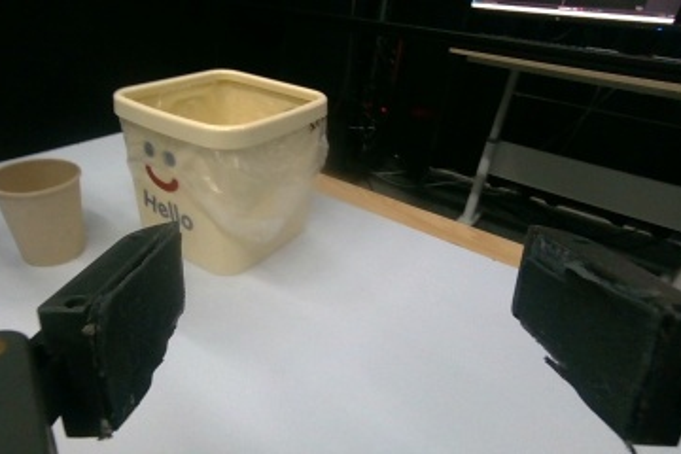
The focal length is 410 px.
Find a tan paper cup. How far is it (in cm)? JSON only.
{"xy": [44, 205], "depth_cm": 34.3}
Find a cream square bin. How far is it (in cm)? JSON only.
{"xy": [231, 182], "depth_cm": 33.6}
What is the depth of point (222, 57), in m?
1.145
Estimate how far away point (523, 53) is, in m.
1.049
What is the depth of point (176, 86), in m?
0.423
